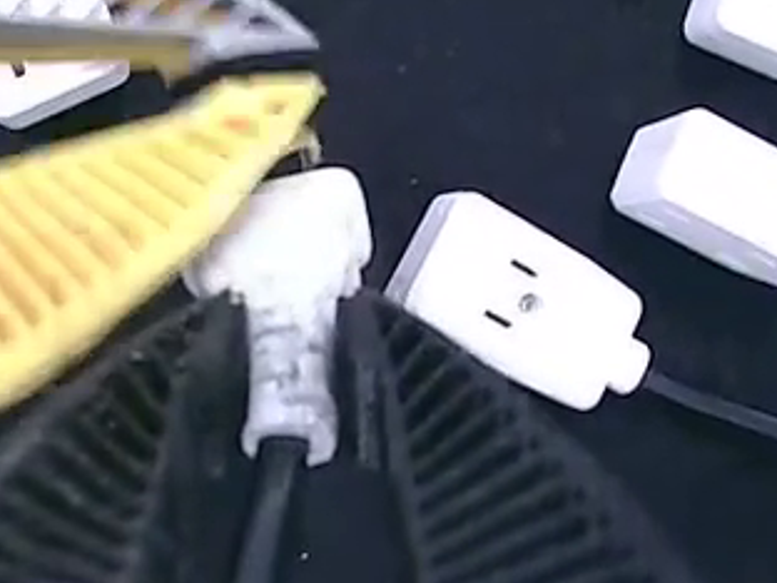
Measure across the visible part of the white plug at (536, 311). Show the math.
Actual span ≈ 5.7 cm
Opposite edges: (416, 231), (640, 380)
Span in pixels = √((640 − 416)² + (380 − 231)²) = 269 px
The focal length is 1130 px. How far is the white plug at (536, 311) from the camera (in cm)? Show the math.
Distance = focal length × actual span ÷ span in pixels = 1130 × 5.7 ÷ 269 = 23.9 cm
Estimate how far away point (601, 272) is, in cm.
24.0
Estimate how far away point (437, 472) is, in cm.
9.5
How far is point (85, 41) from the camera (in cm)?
11.6
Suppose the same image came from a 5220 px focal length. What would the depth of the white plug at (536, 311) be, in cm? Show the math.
Distance = focal length × actual span ÷ span in pixels = 5220 × 5.7 ÷ 269 = 110.6 cm
